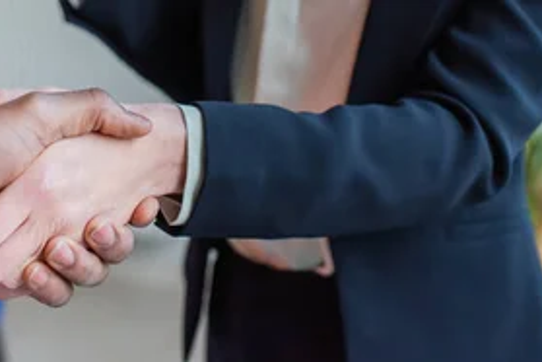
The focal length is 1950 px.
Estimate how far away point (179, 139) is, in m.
1.273
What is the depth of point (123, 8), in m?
1.445
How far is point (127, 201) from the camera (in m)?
1.331
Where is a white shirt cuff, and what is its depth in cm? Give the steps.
Pixel: (191, 170)
Edges: (177, 224), (199, 109)
Span in pixels = √((199 − 177)² + (224 − 109)²) = 117 px
Actual span ≈ 7.6 cm
Depth = focal length × actual span ÷ span in pixels = 1950 × 7.6 ÷ 117 = 126.7 cm
